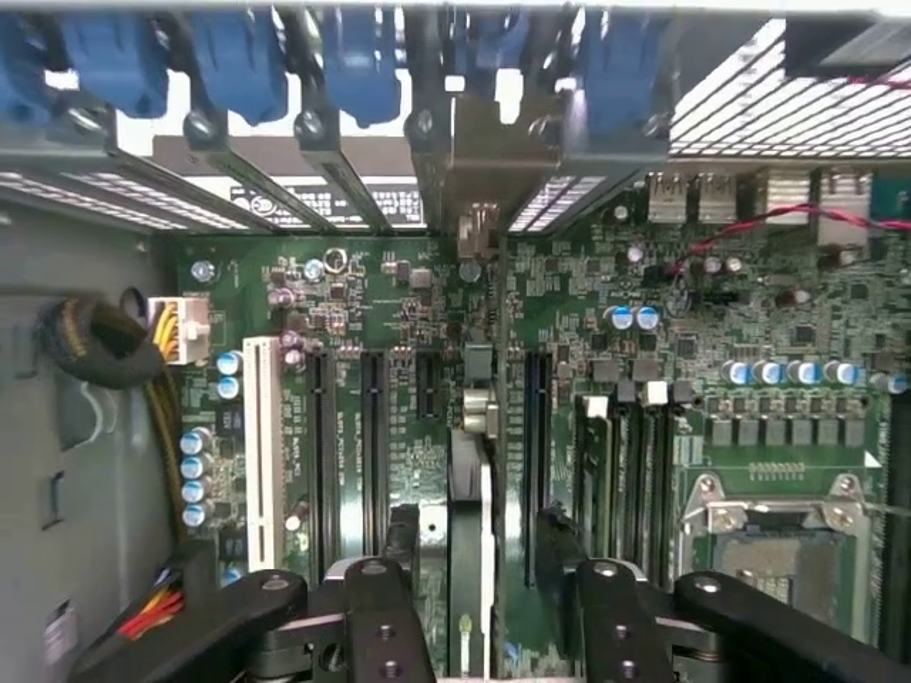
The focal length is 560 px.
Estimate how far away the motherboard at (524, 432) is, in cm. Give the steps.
Physical size ≈ 27.4 cm
Endpoints: (183, 469), (893, 394)
Size in pixels = √((893 − 183)² + (469 − 394)²) = 714 px
Depth = focal length × physical size / size in pixels = 560 × 27.4 / 714 = 21.5 cm
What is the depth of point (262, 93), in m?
0.09
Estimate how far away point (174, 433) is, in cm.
21.0
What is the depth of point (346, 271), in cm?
21.1
